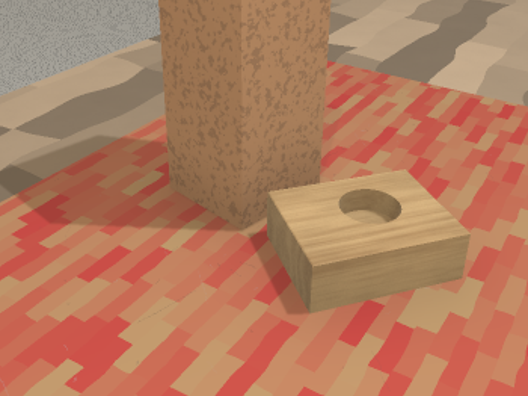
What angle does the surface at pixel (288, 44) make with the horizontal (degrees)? 90
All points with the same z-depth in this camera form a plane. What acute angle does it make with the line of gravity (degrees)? 33
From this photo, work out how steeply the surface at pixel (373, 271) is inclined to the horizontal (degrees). 90
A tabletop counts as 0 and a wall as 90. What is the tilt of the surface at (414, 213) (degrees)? 0
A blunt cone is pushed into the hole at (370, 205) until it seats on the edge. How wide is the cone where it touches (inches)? 1.2
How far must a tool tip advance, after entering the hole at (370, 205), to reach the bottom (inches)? 0.5
